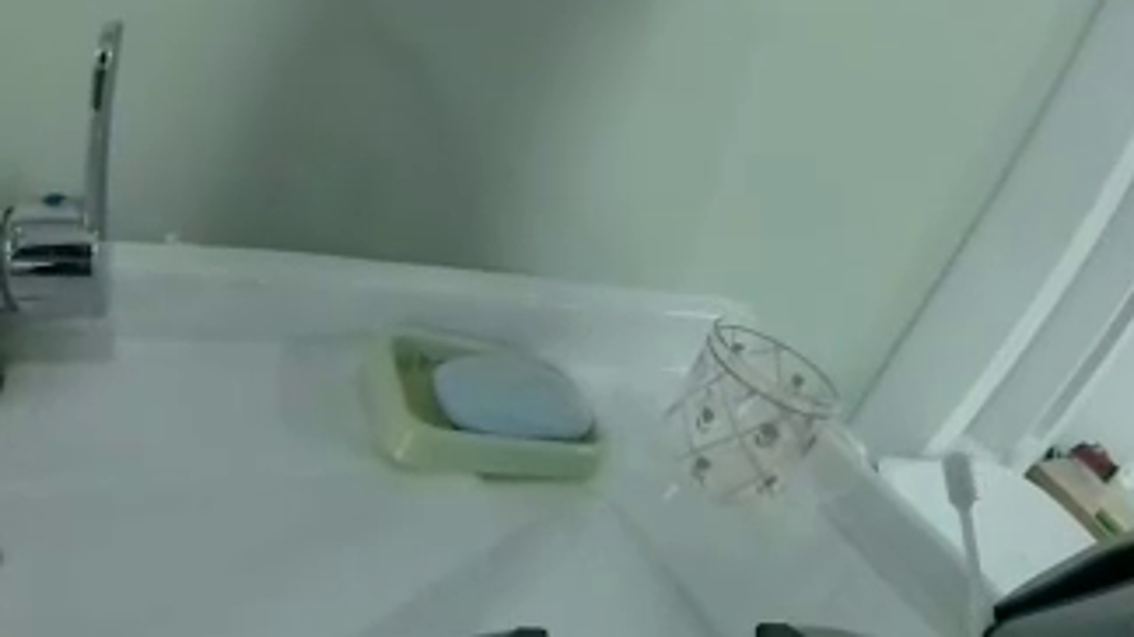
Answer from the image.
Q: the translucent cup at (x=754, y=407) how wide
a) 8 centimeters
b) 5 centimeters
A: a) 8 centimeters
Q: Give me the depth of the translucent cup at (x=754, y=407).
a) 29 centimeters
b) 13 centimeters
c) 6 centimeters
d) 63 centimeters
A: a) 29 centimeters
